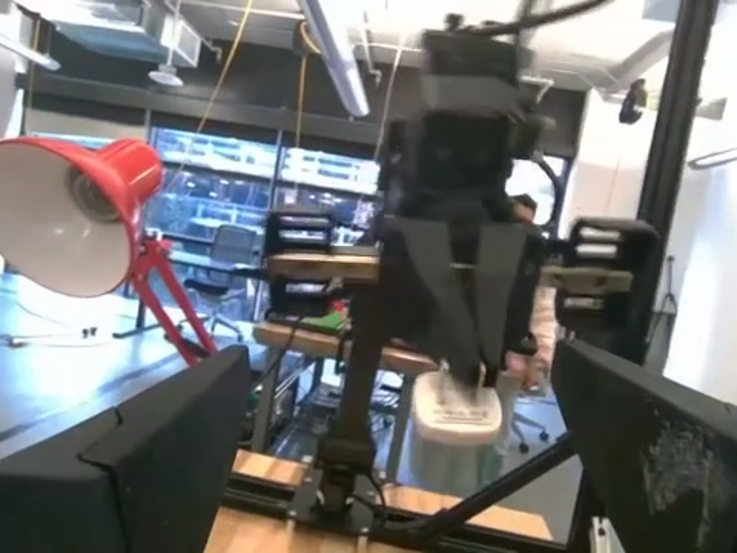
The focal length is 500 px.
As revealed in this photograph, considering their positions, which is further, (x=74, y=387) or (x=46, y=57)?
(x=46, y=57)

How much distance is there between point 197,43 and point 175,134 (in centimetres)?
98.1

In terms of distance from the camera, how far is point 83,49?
204.91 inches

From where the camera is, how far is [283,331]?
215.5 centimetres

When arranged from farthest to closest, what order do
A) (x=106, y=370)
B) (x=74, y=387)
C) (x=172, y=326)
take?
(x=106, y=370)
(x=74, y=387)
(x=172, y=326)

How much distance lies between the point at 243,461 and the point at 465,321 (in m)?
0.800

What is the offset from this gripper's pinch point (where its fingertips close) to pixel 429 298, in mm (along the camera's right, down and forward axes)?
(18, -10, 109)

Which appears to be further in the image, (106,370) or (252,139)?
(252,139)

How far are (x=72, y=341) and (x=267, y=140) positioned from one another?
2.643 metres

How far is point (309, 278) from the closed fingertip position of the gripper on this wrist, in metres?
0.154

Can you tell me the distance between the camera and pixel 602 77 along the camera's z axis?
4.556 metres

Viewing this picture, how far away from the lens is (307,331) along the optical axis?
2.158 metres

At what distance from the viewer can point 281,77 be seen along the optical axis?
507.4 cm

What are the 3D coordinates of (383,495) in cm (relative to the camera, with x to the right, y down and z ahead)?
(2.5, 37.3, 84.0)

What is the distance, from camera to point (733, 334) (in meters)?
3.997

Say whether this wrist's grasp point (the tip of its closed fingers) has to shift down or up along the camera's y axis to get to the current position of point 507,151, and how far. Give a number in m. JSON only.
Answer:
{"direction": "up", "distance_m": 0.081}

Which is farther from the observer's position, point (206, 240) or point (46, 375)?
point (206, 240)

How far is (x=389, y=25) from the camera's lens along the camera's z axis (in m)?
4.537

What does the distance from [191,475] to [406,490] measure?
89.2 cm

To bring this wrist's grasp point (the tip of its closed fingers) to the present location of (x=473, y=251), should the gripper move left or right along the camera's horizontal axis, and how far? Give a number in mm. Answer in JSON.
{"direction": "right", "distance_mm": 42}

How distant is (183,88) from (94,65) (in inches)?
40.10

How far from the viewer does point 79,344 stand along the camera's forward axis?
4306 millimetres

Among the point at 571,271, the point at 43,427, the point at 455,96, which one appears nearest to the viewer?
the point at 571,271

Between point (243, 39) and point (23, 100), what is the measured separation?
246.6 centimetres

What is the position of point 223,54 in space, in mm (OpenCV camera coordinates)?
(-1500, -2291, 5116)

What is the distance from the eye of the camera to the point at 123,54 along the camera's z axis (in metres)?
5.192

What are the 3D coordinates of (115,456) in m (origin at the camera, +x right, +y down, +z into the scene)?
(-0.030, 0.022, 0.059)
